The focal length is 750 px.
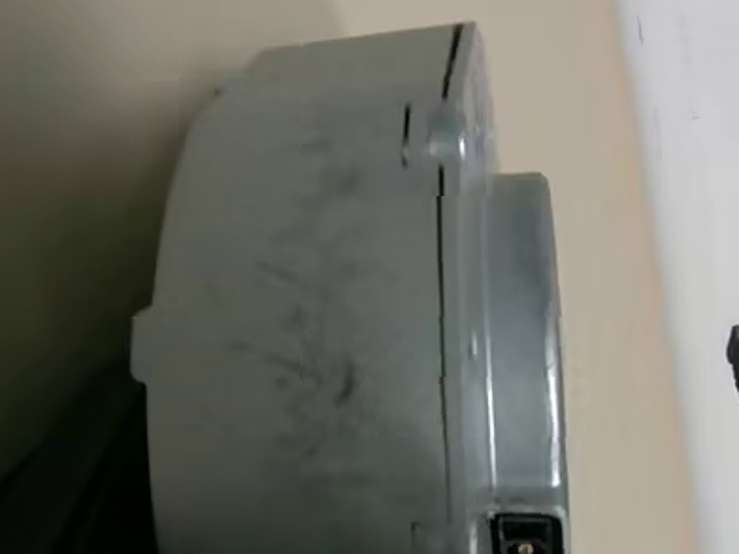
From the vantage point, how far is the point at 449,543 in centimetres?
5.9

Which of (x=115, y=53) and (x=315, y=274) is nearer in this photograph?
(x=315, y=274)

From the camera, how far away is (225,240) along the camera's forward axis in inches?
2.67

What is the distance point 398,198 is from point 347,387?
0.017 metres

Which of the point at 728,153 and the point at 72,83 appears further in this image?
the point at 728,153

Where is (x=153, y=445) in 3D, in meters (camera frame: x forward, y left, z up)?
(0.065, 0.018, -0.015)

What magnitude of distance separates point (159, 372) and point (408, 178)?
0.027m

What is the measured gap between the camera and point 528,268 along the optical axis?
0.242 feet

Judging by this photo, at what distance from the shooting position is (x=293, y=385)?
0.210ft

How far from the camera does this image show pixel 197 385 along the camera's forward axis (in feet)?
0.212

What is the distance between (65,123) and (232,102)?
2.1 cm

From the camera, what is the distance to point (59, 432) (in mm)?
74

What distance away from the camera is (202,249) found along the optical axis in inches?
2.67

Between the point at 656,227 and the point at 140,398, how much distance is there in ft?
1.604

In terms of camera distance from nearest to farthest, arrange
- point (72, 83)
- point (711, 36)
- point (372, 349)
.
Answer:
1. point (372, 349)
2. point (72, 83)
3. point (711, 36)

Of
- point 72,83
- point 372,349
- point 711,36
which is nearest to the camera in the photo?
point 372,349

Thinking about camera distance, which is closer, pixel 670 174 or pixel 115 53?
pixel 115 53

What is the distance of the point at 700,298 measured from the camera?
511 mm

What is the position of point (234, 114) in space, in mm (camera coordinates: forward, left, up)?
(77, 14, 17)

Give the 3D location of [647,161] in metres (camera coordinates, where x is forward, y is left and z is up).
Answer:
(0.493, -0.188, 0.079)

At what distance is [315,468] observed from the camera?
0.062 metres

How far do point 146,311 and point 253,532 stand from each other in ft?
0.070
